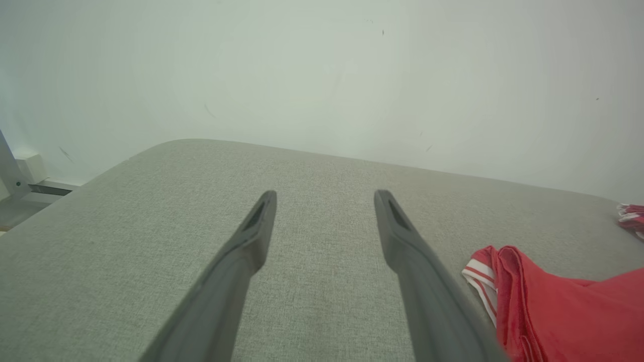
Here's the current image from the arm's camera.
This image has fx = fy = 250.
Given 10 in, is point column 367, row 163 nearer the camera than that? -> No.
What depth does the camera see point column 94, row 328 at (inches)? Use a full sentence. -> Point column 94, row 328 has a depth from the camera of 6.6 in.
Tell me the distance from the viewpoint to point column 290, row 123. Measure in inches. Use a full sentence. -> From the viewpoint of this photo, point column 290, row 123 is 24.6 in away.
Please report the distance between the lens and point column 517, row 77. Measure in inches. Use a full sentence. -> Point column 517, row 77 sits 21.6 in from the camera.
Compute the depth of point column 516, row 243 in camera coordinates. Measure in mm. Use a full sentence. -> The estimated depth of point column 516, row 243 from the camera is 296 mm.
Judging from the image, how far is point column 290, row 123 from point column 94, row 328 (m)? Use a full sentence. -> As the crow flies, point column 290, row 123 to point column 94, row 328 is 0.541 m.
